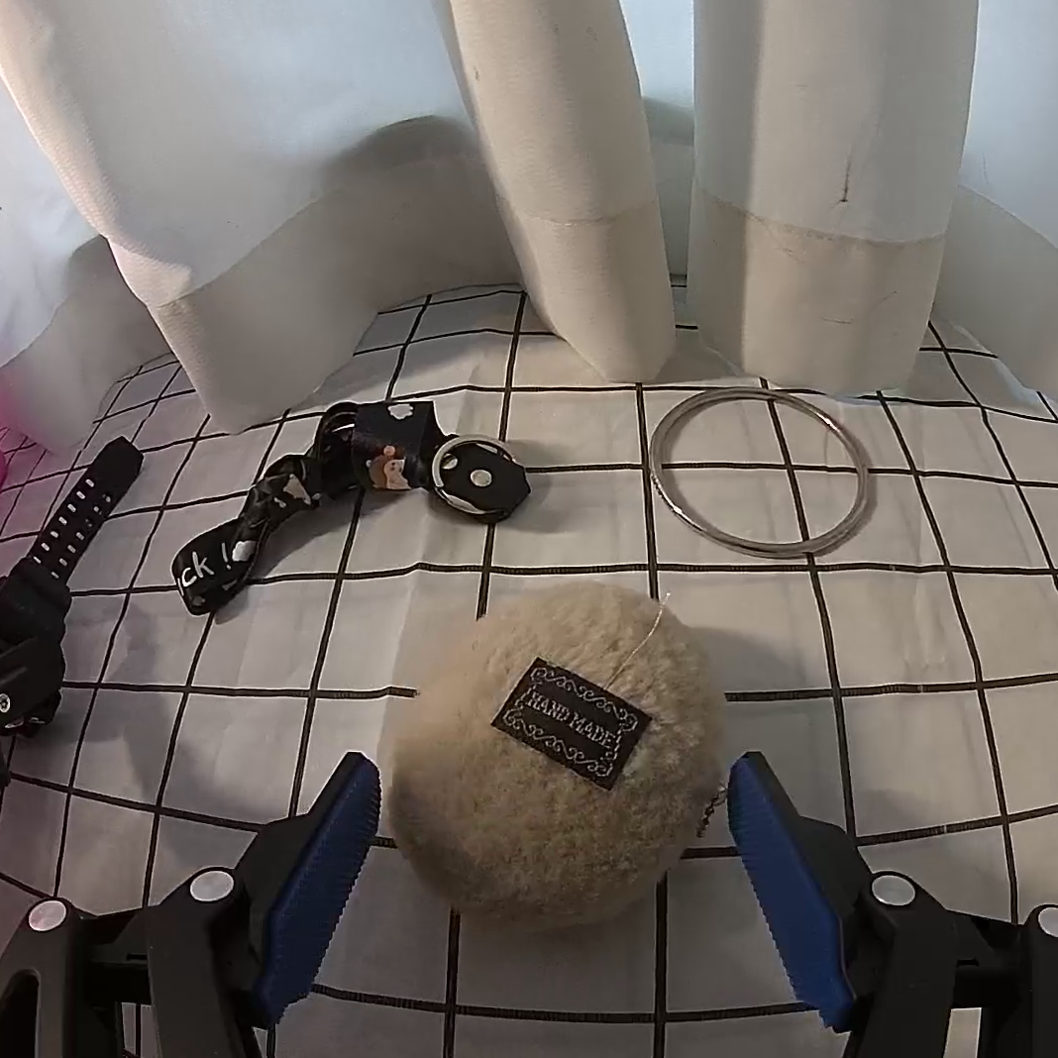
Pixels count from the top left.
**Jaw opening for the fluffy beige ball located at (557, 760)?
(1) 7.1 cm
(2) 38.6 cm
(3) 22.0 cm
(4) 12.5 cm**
1

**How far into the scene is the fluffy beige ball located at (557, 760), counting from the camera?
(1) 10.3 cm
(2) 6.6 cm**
1

